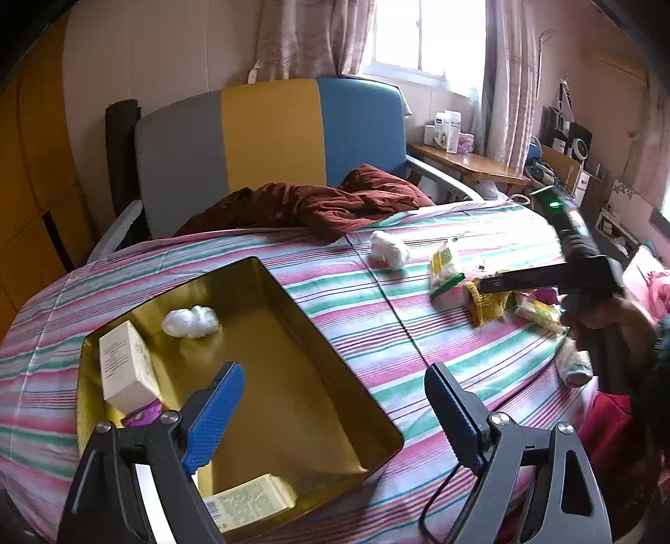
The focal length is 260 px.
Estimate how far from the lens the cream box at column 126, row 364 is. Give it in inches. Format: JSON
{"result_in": 7.6}
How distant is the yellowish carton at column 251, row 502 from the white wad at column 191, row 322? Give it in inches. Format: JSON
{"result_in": 8.3}
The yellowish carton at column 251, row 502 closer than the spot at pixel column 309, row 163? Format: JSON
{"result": true}
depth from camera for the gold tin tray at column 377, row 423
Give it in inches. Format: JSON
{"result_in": 7.5}
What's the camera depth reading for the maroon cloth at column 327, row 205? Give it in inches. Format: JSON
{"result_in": 17.7}
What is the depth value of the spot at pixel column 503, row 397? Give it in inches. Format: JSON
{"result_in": 8.8}
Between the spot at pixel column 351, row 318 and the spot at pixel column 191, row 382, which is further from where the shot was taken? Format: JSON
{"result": "spot at pixel column 351, row 318"}
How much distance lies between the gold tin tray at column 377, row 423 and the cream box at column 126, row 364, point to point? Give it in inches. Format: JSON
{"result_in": 9.9}
